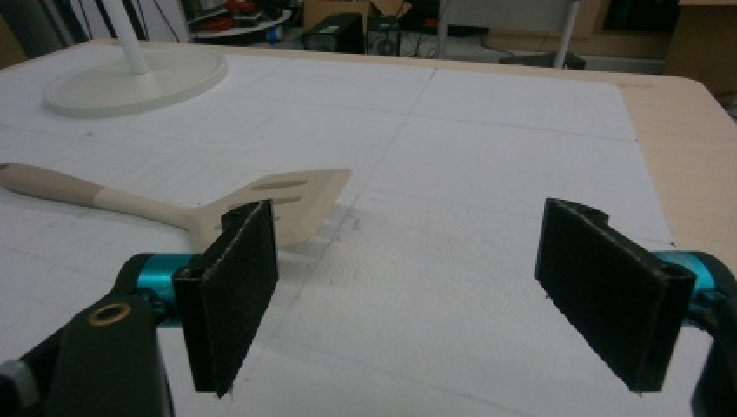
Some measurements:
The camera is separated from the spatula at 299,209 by 8 in.
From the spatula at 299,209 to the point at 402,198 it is 4 in.
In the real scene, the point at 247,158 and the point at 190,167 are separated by 2 in, point to point.
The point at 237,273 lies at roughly 3 in from the camera.
